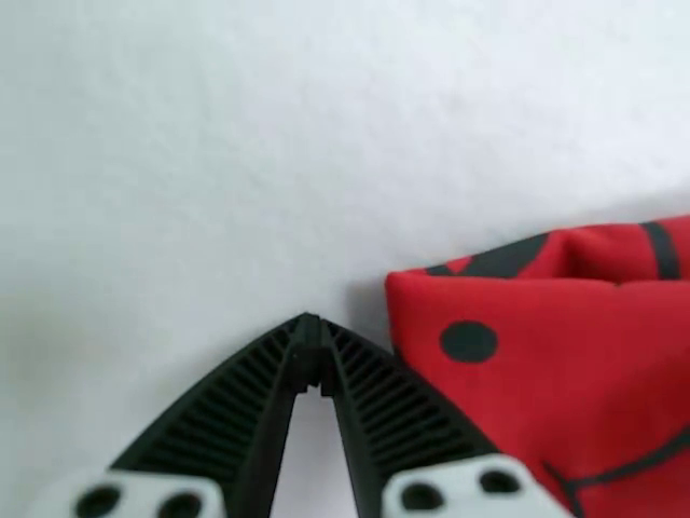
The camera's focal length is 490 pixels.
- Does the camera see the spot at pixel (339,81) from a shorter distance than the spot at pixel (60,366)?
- Yes.
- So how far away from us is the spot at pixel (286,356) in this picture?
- 110 millimetres.
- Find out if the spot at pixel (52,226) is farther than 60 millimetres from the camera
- Yes.
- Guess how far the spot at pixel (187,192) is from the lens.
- 115 millimetres.
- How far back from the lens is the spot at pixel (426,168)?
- 112 millimetres.
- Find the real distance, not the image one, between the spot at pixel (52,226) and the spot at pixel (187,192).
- 34 millimetres.
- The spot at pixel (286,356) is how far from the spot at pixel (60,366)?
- 65 millimetres.
